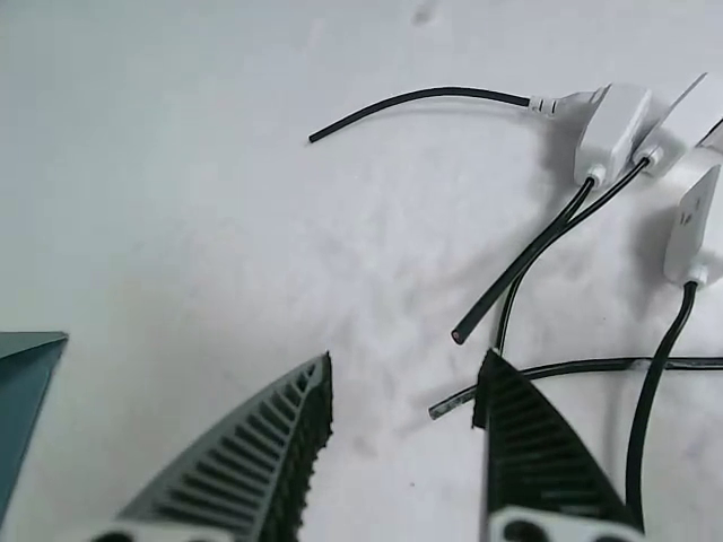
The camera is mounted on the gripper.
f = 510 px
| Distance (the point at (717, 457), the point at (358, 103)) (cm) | 24.3 |
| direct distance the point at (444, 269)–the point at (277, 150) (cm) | 12.0 |
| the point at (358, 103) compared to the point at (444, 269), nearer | point at (444, 269) |
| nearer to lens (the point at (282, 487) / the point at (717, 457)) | point at (282, 487) |
